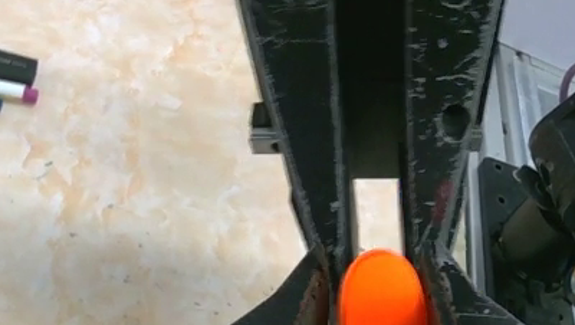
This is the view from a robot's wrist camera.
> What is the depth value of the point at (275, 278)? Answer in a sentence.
From the look of it, the point at (275, 278) is 398mm from the camera.
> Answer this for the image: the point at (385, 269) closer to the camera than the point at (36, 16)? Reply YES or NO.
YES
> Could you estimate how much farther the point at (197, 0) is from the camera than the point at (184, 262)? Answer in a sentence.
Along the optical axis, the point at (197, 0) is offset behind the point at (184, 262) by 180mm.
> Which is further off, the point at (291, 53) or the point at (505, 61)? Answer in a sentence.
In terms of distance to the camera, between the point at (291, 53) and the point at (505, 61) the larger belongs to the point at (505, 61).
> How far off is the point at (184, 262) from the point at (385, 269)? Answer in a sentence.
Taking depth into account, the point at (385, 269) and the point at (184, 262) are 291mm apart.
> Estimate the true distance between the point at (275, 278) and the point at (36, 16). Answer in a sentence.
The straight-line distance between the point at (275, 278) and the point at (36, 16) is 267mm.
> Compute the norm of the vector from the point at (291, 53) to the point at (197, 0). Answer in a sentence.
The point at (291, 53) and the point at (197, 0) sit about 440mm from each other.
